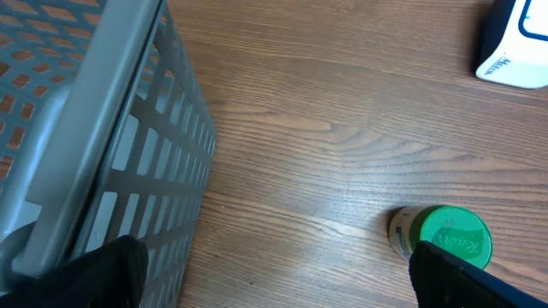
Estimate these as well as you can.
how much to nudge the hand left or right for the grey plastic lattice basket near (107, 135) left 5.0 centimetres
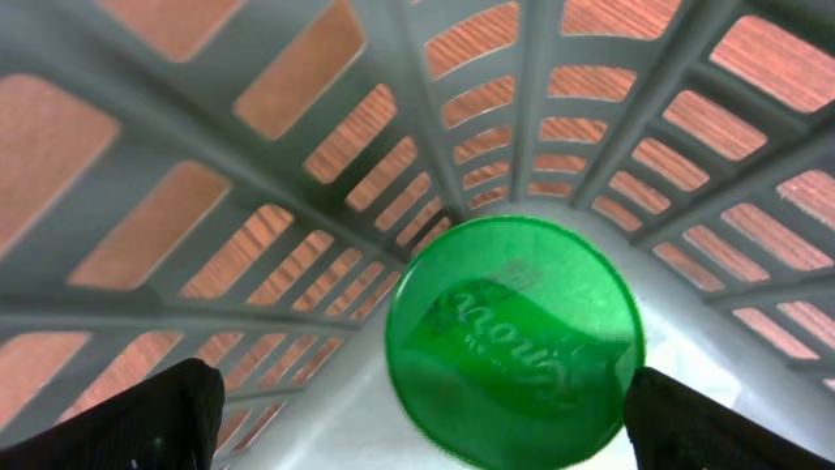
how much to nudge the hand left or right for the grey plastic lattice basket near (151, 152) left 3.8 centimetres
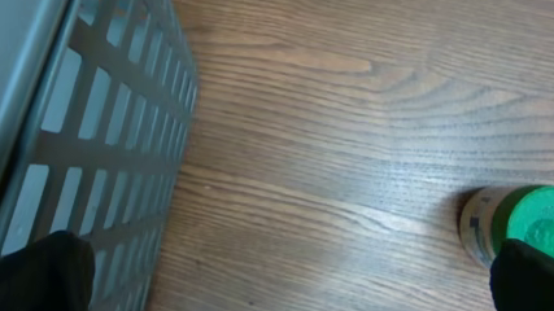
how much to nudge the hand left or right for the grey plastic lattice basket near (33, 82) left 5.0 centimetres
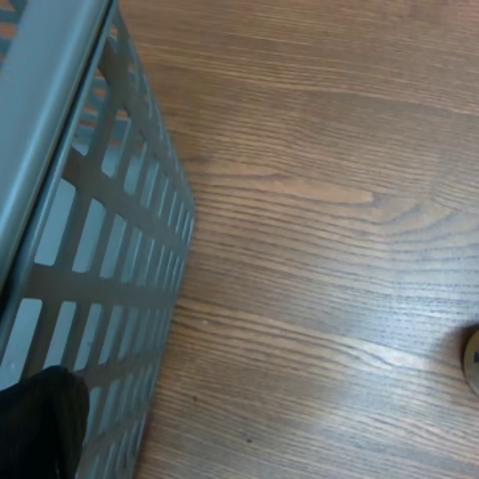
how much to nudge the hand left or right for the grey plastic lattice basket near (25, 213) left 5.0 centimetres
